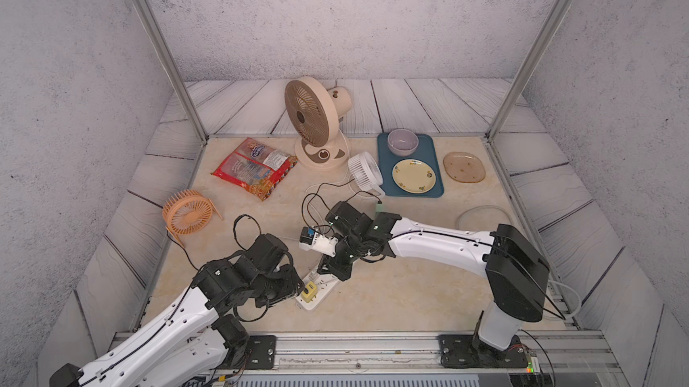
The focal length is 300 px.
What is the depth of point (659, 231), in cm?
63.2
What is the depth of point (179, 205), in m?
0.865
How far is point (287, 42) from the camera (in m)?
0.980
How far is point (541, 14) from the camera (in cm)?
91.1
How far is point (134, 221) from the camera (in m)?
0.840
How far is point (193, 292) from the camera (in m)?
0.501
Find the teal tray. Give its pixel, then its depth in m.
(419, 174), 1.095 m
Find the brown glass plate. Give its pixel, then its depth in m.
(463, 167), 1.129 m
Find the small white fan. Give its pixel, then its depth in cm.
(365, 170), 96.7 cm
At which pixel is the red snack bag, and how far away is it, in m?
(258, 168), 1.073 m
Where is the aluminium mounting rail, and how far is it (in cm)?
(566, 359), 73.8 cm
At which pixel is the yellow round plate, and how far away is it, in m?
(413, 176), 1.093 m
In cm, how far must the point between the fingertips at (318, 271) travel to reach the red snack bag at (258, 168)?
44.5
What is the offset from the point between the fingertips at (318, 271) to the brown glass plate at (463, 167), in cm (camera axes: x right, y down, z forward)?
52.3, -25.7, 34.6
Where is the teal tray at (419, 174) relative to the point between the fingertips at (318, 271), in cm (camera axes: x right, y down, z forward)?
35.1, -23.4, 31.2
